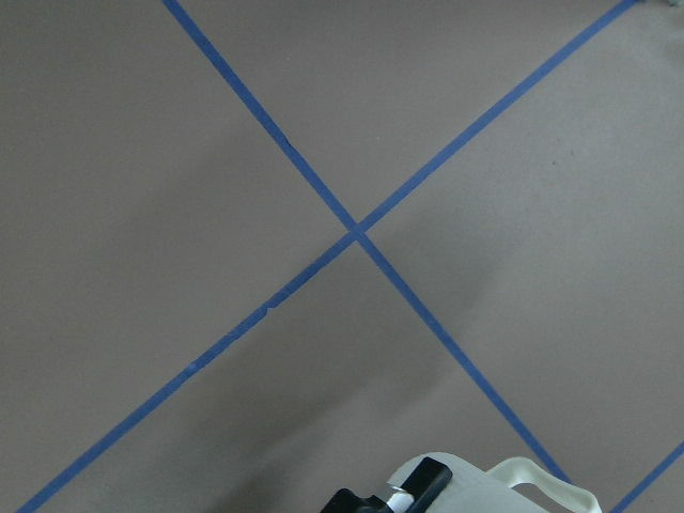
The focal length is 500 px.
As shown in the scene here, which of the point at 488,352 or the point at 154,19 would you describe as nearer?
the point at 154,19

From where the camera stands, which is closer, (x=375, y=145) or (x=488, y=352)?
(x=375, y=145)

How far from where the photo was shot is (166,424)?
427 mm

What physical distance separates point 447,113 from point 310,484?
357 mm

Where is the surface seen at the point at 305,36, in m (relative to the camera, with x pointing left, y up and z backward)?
(0.032, 0.189, -0.421)

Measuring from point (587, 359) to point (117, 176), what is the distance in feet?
1.515

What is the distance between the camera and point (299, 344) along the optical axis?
0.440 m

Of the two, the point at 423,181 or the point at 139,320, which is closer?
the point at 139,320

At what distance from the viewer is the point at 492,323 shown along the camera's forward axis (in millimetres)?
468

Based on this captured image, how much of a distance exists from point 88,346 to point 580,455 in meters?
0.471

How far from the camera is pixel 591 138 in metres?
0.469

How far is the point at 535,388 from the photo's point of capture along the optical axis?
48.0 cm

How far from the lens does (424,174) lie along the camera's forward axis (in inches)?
17.59

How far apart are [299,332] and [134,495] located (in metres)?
0.199

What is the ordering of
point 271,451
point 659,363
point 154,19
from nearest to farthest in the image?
point 154,19 → point 271,451 → point 659,363

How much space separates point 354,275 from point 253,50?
0.208 metres

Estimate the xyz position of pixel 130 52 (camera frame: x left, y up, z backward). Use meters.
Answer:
(0.170, 0.167, -0.400)

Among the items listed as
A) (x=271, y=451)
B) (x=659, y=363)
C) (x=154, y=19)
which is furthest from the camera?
(x=659, y=363)

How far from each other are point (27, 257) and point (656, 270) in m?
0.573

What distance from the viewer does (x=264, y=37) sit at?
0.416m

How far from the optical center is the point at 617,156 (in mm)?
475

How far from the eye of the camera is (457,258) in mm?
458

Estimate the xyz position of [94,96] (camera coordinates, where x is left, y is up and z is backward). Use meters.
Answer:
(0.199, 0.131, -0.398)
